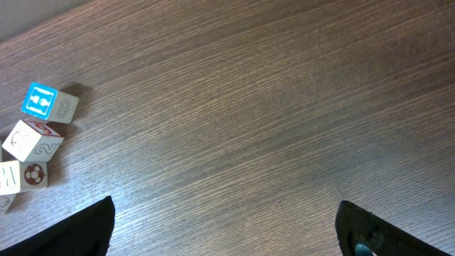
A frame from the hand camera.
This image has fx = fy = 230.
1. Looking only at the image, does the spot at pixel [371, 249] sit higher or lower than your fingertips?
The spot at pixel [371, 249] is lower in the image.
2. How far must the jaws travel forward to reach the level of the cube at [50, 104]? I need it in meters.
0.132 m more.
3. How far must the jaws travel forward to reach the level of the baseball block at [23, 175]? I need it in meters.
0.101 m more.
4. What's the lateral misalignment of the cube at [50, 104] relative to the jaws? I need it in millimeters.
Roughly 166 mm left.
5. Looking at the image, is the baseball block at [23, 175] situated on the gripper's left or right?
My answer: left.
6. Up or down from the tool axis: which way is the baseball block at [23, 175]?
The gripper should go down.
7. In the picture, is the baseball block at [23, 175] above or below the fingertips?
The baseball block at [23, 175] appears above the fingertips in the picture.
